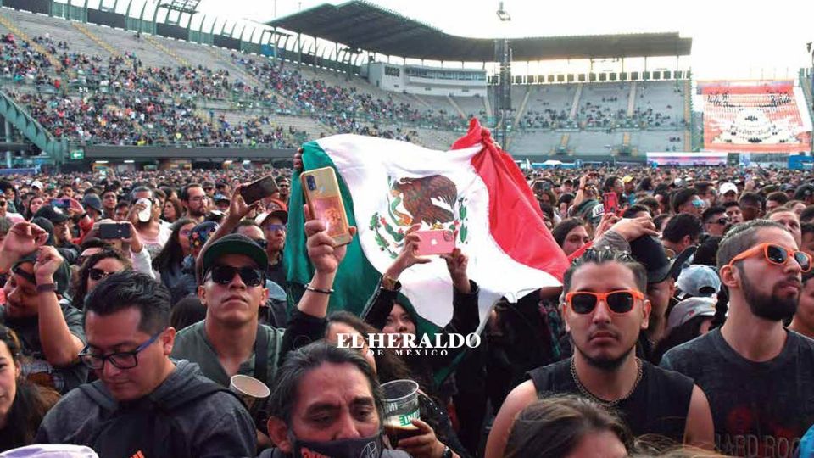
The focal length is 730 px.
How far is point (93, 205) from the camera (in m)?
8.97
